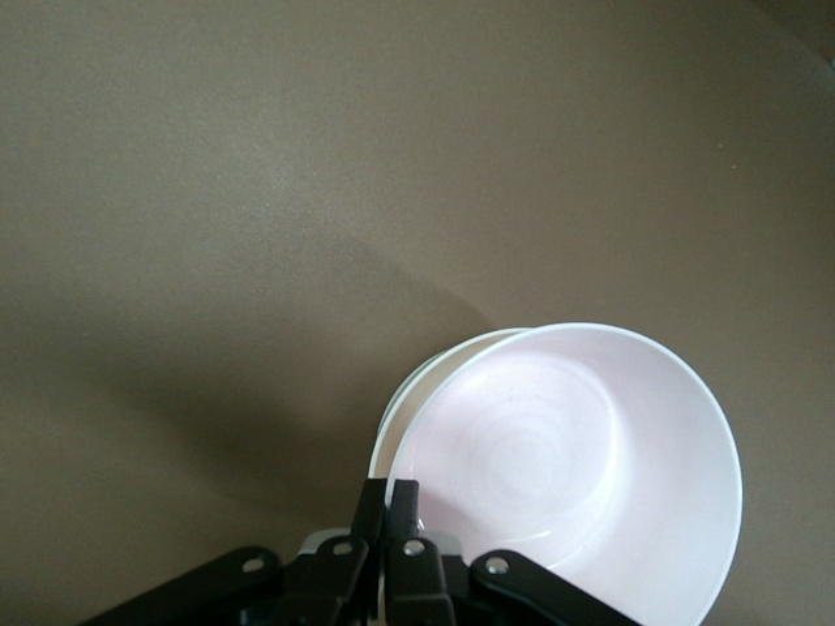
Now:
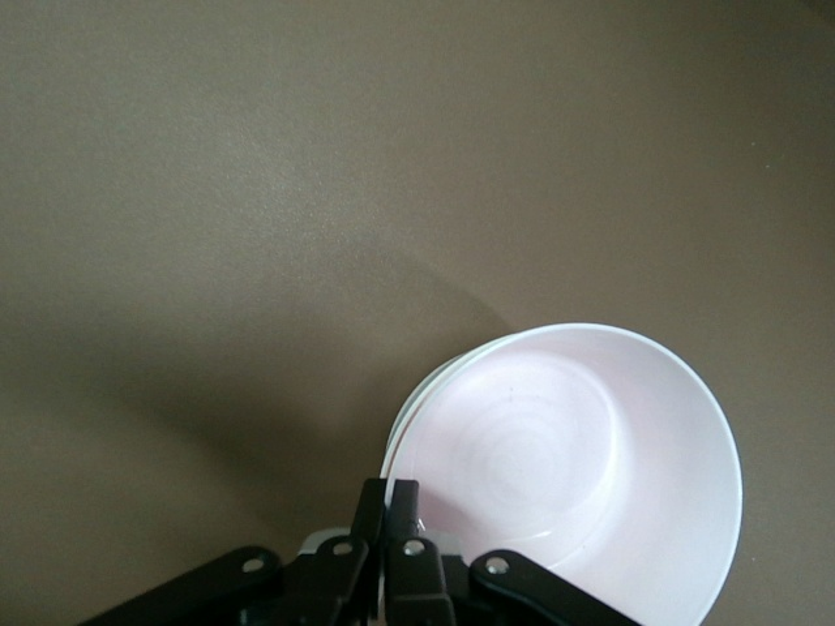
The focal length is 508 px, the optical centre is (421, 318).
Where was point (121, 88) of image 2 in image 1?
[133, 94]
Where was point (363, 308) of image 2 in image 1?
[357, 298]
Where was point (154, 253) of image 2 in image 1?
[164, 247]
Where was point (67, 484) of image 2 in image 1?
[84, 461]
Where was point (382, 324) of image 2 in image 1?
[376, 313]
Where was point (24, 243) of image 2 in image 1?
[44, 238]
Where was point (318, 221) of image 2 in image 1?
[316, 217]
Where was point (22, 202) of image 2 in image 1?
[42, 200]
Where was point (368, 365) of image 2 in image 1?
[362, 352]
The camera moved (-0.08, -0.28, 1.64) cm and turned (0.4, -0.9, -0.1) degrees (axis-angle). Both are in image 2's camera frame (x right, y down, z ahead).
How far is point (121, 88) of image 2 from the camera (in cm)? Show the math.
Match in image 1: (133, 94)
Lens distortion: small
Corrected for the turn = (133, 94) rotated by (-0.4, 0.9, 0.1) degrees = (145, 100)
Parallax in x = 145 - 121 = 24 px
Pixels from centre = 145 - 421 = -276 px
Depth = (focal length * move right - pixels from centre * move ahead) / parallax = (508 * (-0.08) - (-276) * 1.64) / 24 = (-40.64 - (-452.64)) / 24 = 412 / 24 = 17.2 cm
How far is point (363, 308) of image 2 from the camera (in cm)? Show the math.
Match in image 1: (357, 298)
Lens distortion: small
Corrected for the turn = (357, 298) rotated by (-0.4, 0.9, 0.1) degrees = (365, 301)
Parallax in y = 301 - 308 = -7 px, too small to triangulate
Depth: about 20.1 cm
